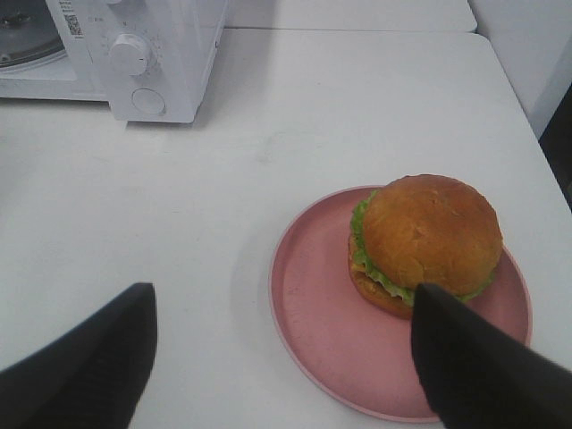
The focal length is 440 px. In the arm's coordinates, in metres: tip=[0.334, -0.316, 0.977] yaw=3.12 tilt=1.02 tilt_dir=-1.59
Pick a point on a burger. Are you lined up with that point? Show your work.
Burger: pixel (425, 241)
Going straight down, the gripper lands: below the image
Gap right in the image ≈ 0.103 m
Gap up in the image ≈ 0.120 m
Image right, in the arm's axes = (cos(yaw), sin(yaw)) = (cos(3.12), sin(3.12)) = (-1.000, 0.022)
Image up, in the arm's axes = (-sin(yaw), cos(yaw)) = (-0.022, -1.000)
Move = gap right · image right + gap up · image up = 0.103 · (-1.000, 0.022) + 0.120 · (-0.022, -1.000) = (-0.106, -0.118) m
Goal = tip + move = (0.334, -0.316) + (-0.106, -0.118) = (0.228, -0.434) m
Distance to move = √((-0.106)² + (-0.118)²) = 0.159 m
Lined up (within 0.02 m)? 0.159 ≥ 0.02, so no
